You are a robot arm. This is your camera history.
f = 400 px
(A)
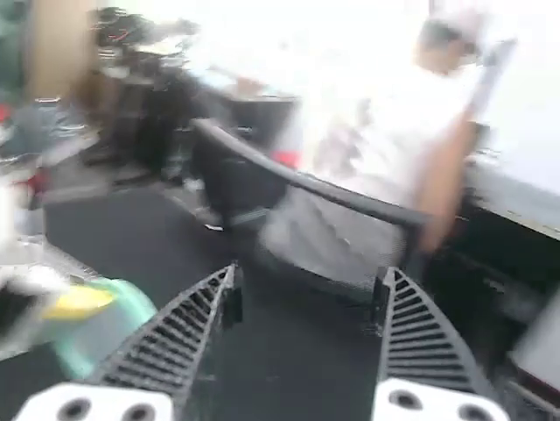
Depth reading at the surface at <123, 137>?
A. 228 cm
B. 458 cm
A.
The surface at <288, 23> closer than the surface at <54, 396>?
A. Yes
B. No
B.
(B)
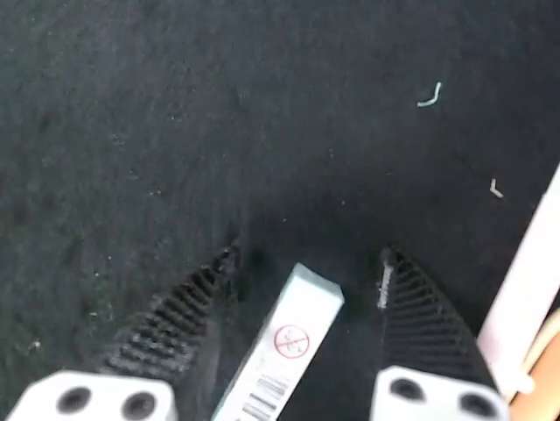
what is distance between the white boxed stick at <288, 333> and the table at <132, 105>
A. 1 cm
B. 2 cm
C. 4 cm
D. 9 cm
D.
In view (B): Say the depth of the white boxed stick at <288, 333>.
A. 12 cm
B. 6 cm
A.
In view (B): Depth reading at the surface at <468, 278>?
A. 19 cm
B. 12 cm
B.
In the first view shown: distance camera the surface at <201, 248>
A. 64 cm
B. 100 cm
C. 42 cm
A.
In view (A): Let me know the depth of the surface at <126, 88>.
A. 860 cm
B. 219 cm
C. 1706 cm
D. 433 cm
B.
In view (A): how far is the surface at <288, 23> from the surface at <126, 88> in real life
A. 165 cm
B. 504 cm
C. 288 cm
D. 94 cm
D.
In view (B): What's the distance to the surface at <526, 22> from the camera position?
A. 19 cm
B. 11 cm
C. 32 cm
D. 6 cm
B.
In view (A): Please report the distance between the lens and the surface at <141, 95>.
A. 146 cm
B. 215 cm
B.
